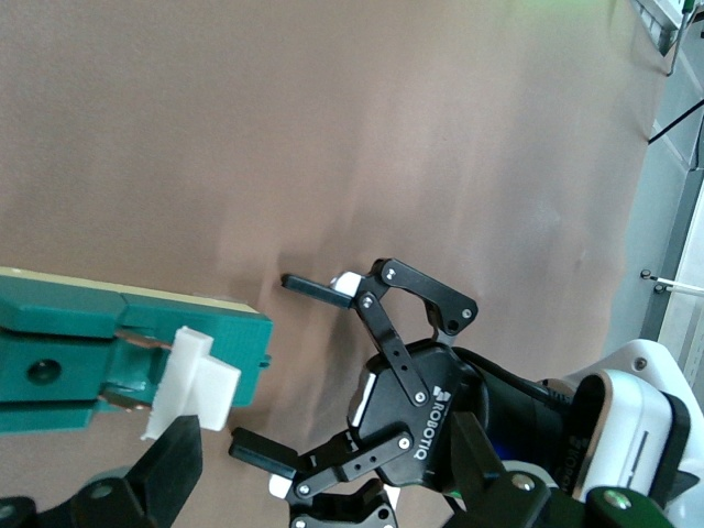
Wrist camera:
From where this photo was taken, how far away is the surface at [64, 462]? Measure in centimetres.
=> I'd say 17.4 centimetres.
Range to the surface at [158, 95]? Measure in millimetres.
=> Roughly 174 millimetres from the viewpoint.
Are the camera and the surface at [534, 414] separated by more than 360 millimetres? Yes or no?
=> no
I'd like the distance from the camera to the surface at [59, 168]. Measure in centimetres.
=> The depth is 15.7 centimetres.
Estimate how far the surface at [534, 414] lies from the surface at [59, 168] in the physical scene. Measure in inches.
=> Roughly 9.0 inches.
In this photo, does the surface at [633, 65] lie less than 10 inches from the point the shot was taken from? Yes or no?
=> no
